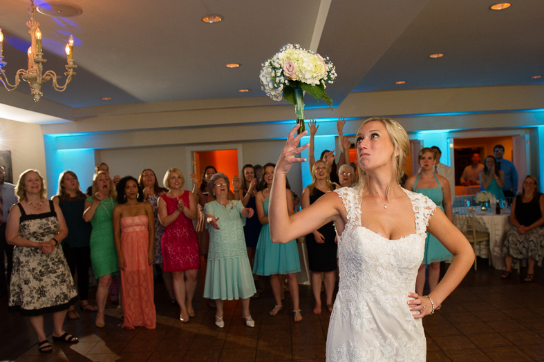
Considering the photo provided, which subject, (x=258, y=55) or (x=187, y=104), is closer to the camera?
(x=258, y=55)

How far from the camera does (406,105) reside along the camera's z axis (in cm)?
882

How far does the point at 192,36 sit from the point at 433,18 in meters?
2.64

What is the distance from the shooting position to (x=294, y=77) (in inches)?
66.4

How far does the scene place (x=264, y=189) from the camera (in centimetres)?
506

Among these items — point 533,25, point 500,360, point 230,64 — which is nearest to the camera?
point 500,360

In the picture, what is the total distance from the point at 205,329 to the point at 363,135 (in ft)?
11.2

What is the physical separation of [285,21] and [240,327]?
10.7 ft

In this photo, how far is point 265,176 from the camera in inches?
201

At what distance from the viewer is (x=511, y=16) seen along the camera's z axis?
469cm

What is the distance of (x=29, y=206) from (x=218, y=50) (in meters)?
2.78

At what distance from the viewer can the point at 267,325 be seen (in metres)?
4.59

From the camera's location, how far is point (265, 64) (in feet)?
5.77

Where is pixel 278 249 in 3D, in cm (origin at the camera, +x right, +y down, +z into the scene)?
(7, 76, 478)

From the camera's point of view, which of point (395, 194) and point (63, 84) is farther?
point (63, 84)

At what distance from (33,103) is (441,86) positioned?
24.8 ft

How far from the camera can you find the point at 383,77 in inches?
295

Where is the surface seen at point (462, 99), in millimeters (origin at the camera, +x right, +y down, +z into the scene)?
(3922, -1666, 8825)

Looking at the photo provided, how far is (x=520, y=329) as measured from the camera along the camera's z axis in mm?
4106

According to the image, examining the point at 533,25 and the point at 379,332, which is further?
the point at 533,25

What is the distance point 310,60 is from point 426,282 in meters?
5.21

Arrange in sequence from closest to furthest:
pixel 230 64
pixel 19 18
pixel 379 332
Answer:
pixel 379 332 → pixel 19 18 → pixel 230 64

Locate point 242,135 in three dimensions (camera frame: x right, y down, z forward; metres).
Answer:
(-0.63, -0.99, 9.47)
